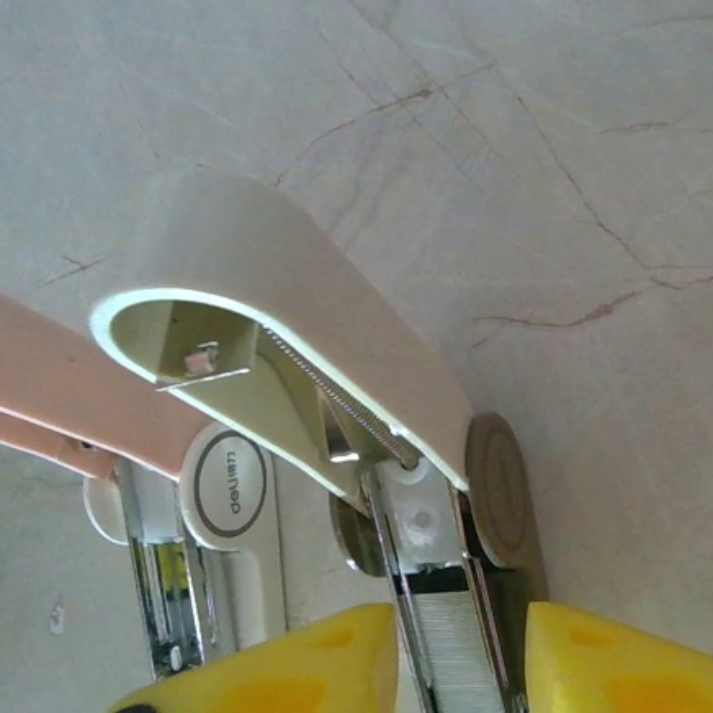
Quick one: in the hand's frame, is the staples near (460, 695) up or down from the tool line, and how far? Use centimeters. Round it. 2cm down
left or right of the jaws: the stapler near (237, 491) left
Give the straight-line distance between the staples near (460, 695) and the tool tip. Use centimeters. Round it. 2cm
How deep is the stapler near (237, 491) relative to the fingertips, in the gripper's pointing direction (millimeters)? 38mm
